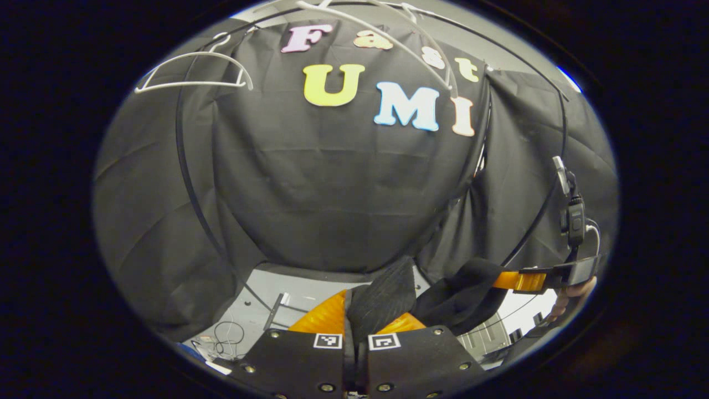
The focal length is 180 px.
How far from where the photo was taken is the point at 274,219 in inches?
39.17

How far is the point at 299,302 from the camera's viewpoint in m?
0.933

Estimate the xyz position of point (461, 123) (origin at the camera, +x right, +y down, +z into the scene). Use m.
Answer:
(0.683, -0.566, 0.869)

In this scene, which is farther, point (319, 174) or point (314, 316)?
point (319, 174)

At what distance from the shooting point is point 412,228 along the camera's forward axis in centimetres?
107.8

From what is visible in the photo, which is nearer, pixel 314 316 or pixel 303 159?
pixel 314 316

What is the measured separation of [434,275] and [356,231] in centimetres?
72.8

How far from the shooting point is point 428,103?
2.605ft

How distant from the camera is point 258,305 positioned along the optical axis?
84.4 centimetres

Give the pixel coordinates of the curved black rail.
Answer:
[184,167]

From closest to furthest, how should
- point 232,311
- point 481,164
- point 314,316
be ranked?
point 314,316 < point 232,311 < point 481,164

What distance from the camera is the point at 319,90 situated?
0.748 m

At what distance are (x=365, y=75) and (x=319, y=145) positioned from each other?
52.2 cm

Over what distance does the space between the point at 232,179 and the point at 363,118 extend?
2.698ft

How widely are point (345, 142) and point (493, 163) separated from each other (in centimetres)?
98.0

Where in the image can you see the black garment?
(388,293)

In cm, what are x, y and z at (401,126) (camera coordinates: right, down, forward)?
(24.8, -45.1, 83.5)

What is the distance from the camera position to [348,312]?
89 millimetres

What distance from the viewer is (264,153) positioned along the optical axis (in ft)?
2.671
